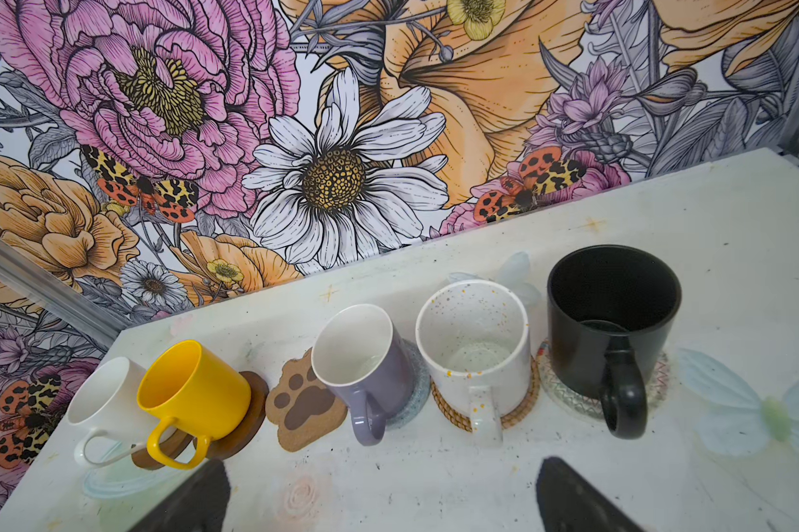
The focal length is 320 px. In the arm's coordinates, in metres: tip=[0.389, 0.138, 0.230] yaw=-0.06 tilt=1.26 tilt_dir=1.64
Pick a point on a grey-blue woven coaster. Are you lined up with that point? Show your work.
Grey-blue woven coaster: at (417, 398)
Spot straight below the gripper: below the picture
Gap right in the picture ≈ -0.044 m
Gap up in the picture ≈ 0.134 m
Picture right, in the arm's axes = (cos(yaw), sin(yaw)) = (cos(-0.06), sin(-0.06)) = (0.998, -0.060)
Picture up, in the arm's axes = (-sin(yaw), cos(yaw)) = (0.060, 0.998)
Move = gap right × picture right + gap up × picture up = -0.044 × (0.998, -0.060) + 0.134 × (0.060, 0.998) = (-0.036, 0.136) m
Target = tip + move = (0.389, 0.138) + (-0.036, 0.136) = (0.353, 0.274) m
Distance to move = √((-0.036)² + 0.136²) = 0.141 m
Lined up (within 0.02 m)? 0.141 ≥ 0.02, so no
